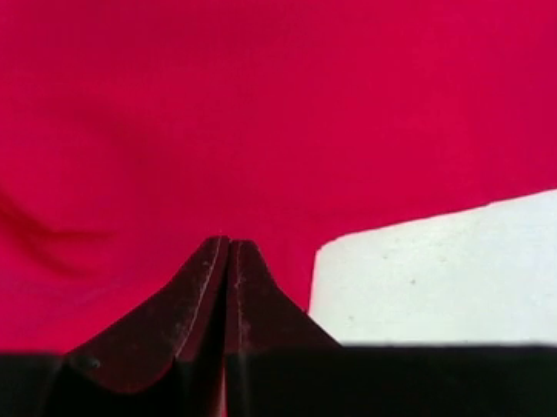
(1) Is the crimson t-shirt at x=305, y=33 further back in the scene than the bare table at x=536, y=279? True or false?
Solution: false
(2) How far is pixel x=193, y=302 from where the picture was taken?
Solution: From the lens, pixel x=193, y=302 is about 10.0 cm away.
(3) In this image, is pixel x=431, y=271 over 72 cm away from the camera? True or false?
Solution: false
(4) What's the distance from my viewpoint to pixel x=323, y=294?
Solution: Measured from the camera, pixel x=323, y=294 is 32.1 cm away.
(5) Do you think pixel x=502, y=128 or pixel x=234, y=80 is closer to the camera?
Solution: In the depth comparison of pixel x=502, y=128 and pixel x=234, y=80, the closer one is pixel x=234, y=80.
